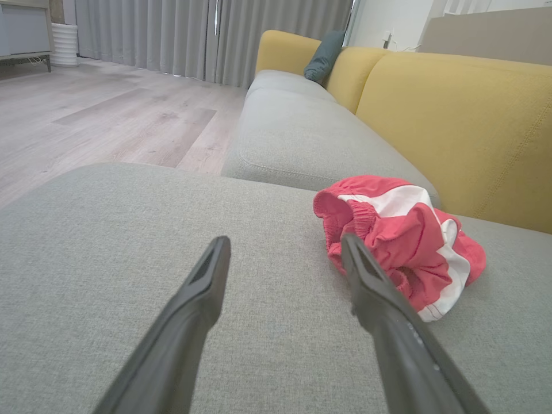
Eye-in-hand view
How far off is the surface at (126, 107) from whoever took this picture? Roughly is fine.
approx. 1.99 metres
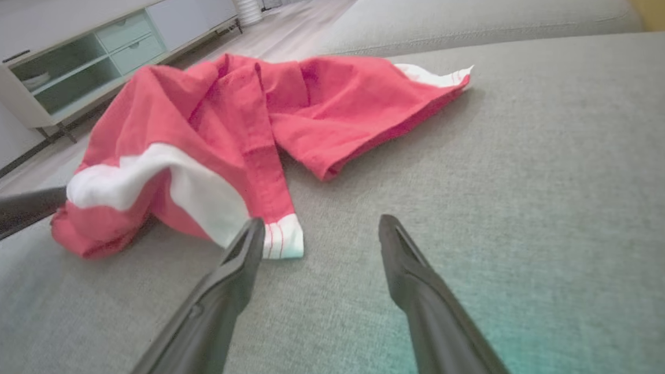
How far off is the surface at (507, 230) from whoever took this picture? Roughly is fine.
approx. 0.13 metres
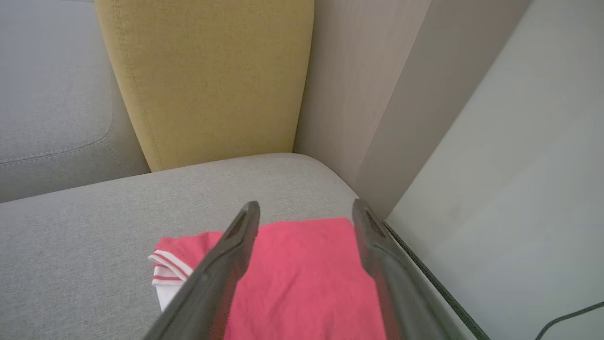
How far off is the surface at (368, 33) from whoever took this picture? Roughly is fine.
approx. 0.31 metres
